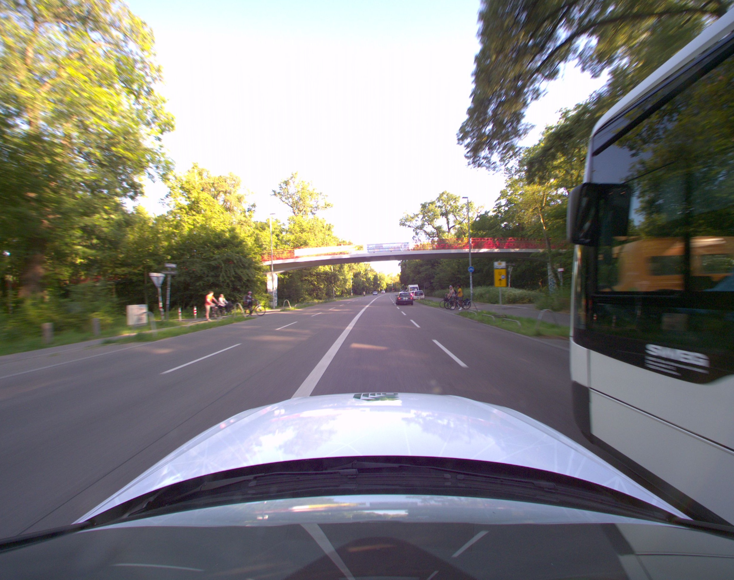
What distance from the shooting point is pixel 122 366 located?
5.99m

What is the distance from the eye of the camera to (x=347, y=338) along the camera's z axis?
8936 mm

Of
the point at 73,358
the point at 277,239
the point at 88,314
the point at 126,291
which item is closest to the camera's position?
the point at 73,358

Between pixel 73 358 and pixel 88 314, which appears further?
pixel 88 314

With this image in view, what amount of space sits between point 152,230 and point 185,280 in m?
8.90

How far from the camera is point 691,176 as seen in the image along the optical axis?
5.21 feet

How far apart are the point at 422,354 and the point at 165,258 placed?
25.3 meters

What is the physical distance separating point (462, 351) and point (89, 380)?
25.2 ft

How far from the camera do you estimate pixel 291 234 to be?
42834mm

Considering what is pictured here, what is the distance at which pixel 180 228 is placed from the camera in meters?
26.1

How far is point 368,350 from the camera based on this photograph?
701 cm

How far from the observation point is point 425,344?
7.75 metres

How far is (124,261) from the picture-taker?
24.8 metres

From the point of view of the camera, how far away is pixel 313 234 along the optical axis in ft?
153

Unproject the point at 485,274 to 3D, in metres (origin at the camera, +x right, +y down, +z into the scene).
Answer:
(22.02, -2.64, 53.24)

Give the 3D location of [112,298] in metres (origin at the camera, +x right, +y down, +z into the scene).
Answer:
(-14.13, 0.56, 14.95)

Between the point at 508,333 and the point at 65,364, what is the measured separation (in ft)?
39.7

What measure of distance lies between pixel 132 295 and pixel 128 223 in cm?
1297

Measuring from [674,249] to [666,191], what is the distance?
0.35 metres

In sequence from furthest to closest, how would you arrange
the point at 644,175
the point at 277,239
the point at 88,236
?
1. the point at 277,239
2. the point at 88,236
3. the point at 644,175

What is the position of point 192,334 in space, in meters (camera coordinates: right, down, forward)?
(-6.90, 1.75, 10.58)

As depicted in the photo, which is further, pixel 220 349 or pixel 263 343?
pixel 263 343

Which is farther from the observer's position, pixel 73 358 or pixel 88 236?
pixel 88 236
